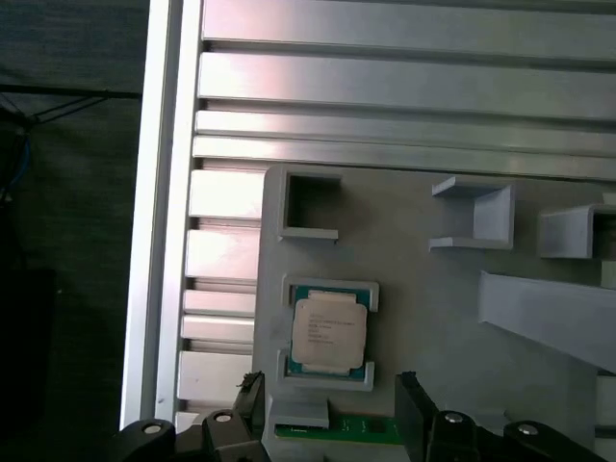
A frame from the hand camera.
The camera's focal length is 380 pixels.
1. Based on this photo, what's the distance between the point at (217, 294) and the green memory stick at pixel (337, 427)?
Estimated: 0.110 m.
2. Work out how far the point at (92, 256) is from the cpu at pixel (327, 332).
Best guess: 1.064 m.
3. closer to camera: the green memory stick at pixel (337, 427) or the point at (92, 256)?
Pretty sure it's the green memory stick at pixel (337, 427).
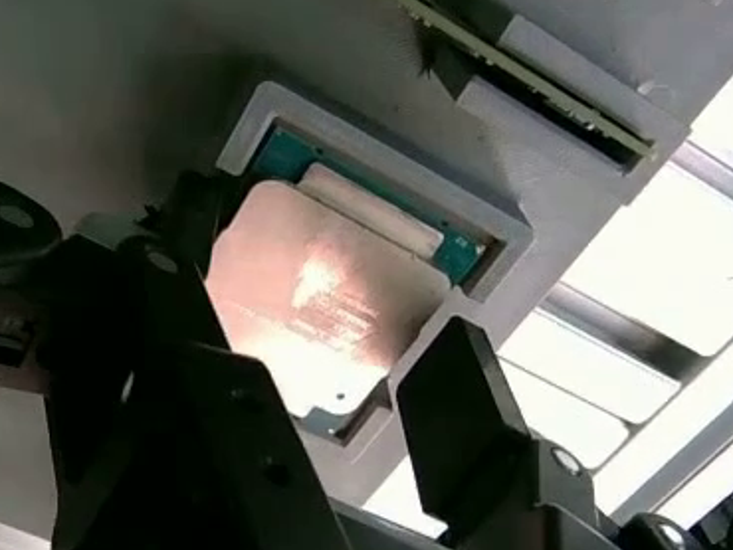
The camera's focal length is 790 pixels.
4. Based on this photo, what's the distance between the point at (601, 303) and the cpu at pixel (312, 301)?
Estimated: 0.071 m.
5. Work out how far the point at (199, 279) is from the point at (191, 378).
Best guess: 0.028 m.
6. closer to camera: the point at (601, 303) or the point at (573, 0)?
Pretty sure it's the point at (573, 0).
